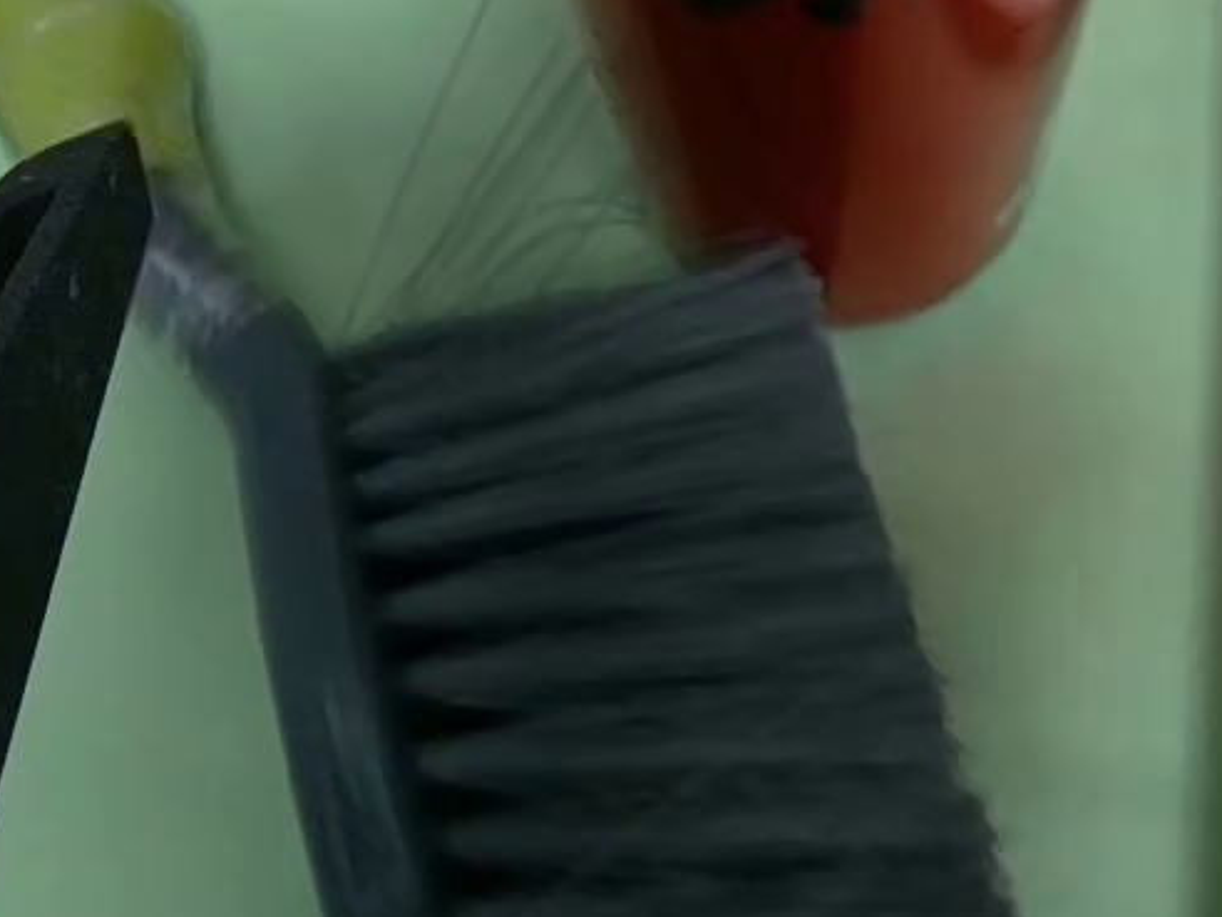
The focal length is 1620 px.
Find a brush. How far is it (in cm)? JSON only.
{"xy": [651, 841], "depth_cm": 16.2}
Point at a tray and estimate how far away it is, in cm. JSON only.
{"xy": [1069, 406], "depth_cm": 22.1}
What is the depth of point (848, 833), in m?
0.16
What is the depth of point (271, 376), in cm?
19.8
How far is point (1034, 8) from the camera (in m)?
0.15
